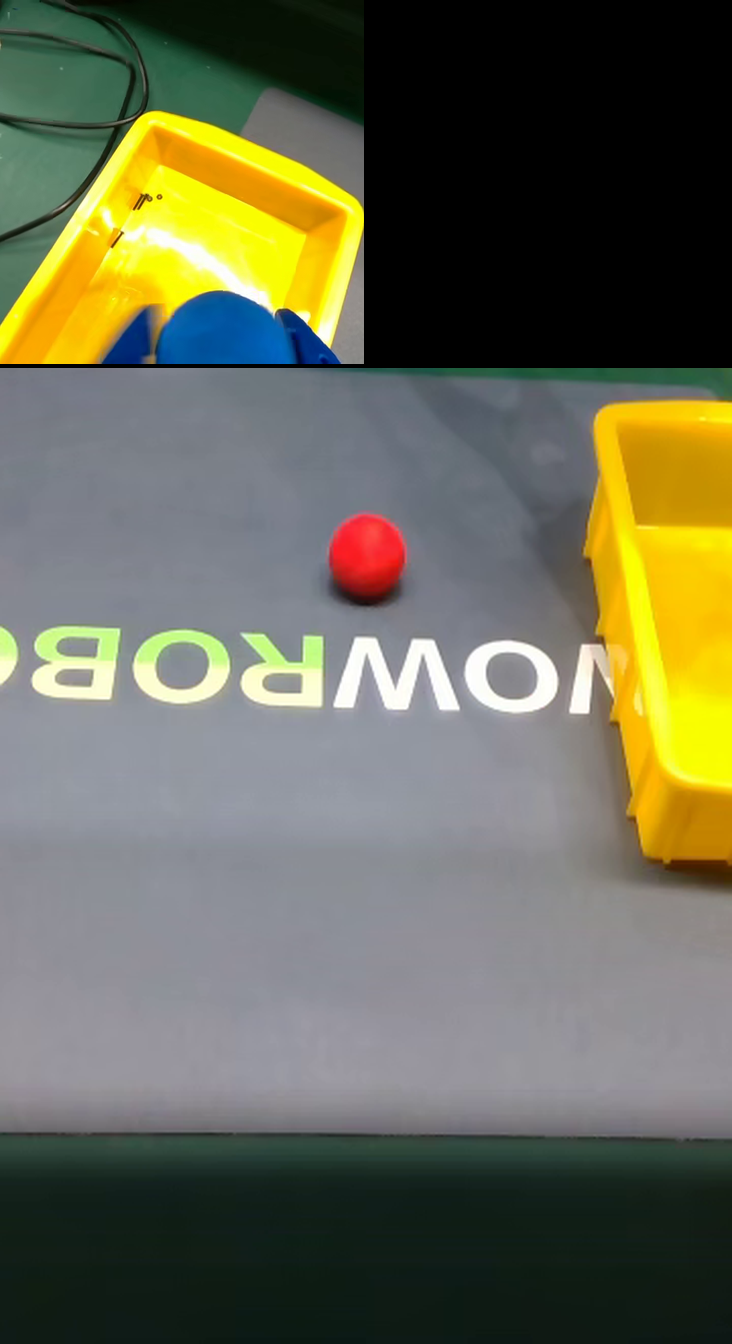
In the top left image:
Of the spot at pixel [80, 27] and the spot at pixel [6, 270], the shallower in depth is the spot at pixel [6, 270].
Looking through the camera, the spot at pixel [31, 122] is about 9 in away.
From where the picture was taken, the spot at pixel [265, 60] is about 11 in away.
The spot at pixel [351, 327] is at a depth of 7 in.
